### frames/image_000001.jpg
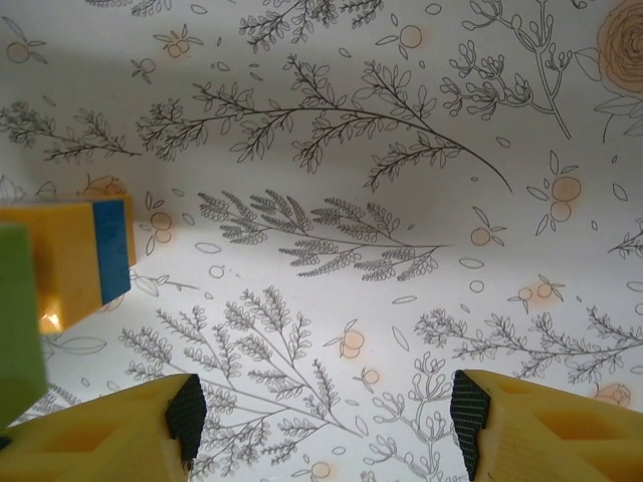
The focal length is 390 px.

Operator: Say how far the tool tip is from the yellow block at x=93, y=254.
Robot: about 9.7 cm
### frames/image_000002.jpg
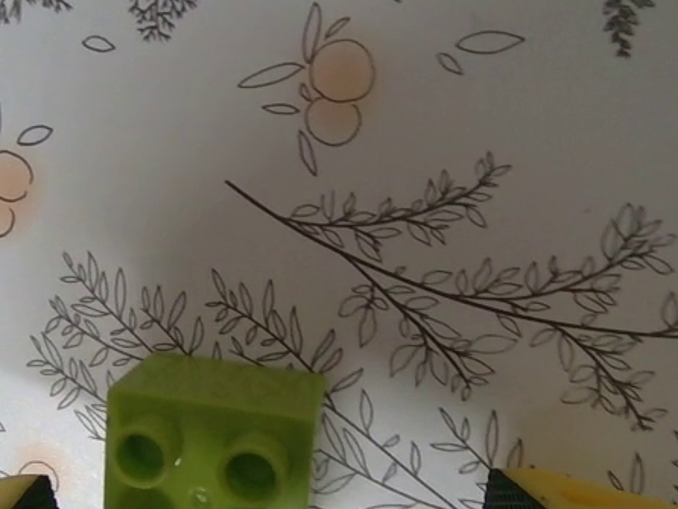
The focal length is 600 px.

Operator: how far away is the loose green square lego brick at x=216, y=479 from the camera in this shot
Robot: about 8.6 cm
